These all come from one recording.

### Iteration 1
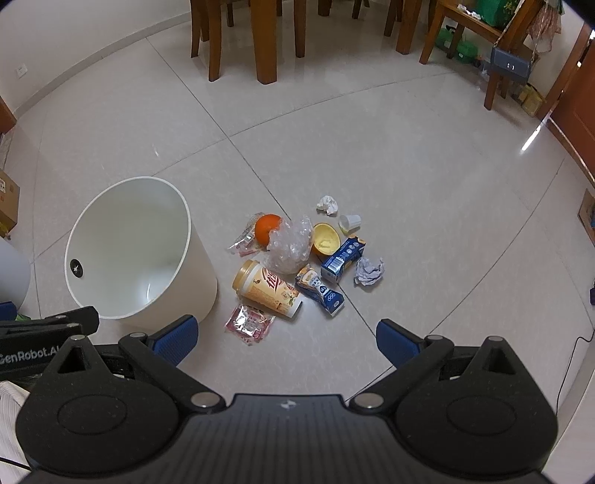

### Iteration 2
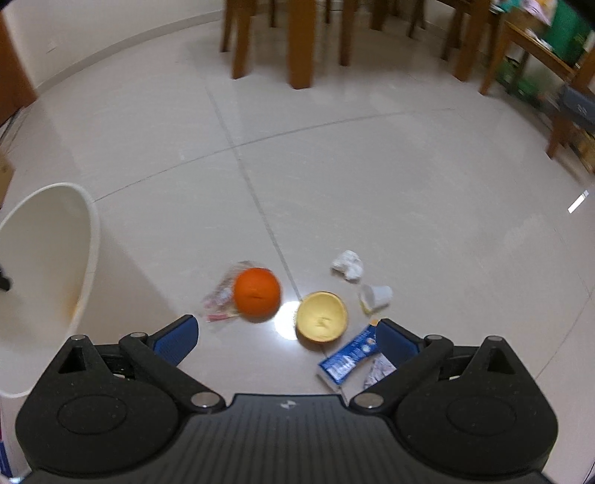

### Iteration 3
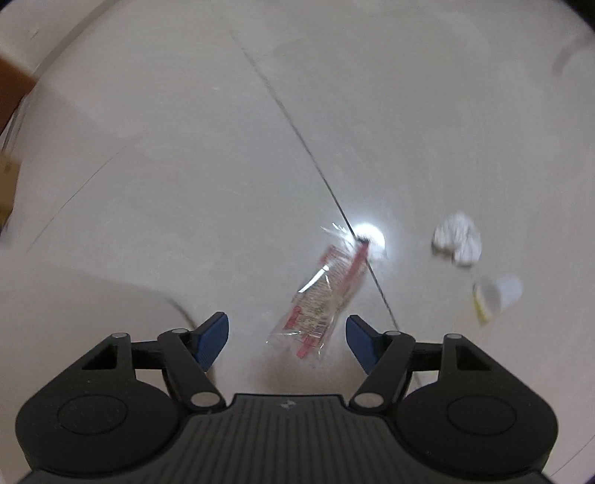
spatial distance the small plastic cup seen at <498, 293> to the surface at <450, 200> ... 11.4 cm
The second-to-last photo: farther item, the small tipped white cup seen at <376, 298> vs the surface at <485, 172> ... the surface at <485, 172>
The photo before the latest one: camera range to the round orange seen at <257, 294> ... 40.5 cm
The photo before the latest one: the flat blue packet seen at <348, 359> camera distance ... 35.3 cm
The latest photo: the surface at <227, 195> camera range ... 33.2 cm
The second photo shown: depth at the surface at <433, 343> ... 8.3 cm
